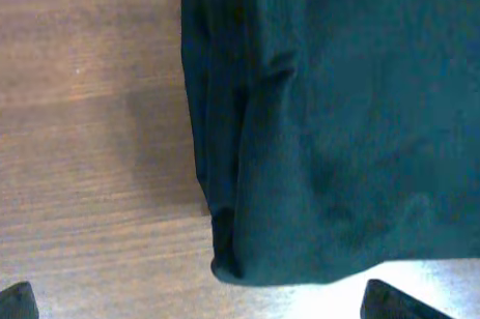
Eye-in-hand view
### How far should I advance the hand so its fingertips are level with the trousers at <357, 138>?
4.8in

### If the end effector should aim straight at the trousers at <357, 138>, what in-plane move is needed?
right by 3.7in / up by 0.2in

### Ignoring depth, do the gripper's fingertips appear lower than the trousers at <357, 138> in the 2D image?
yes

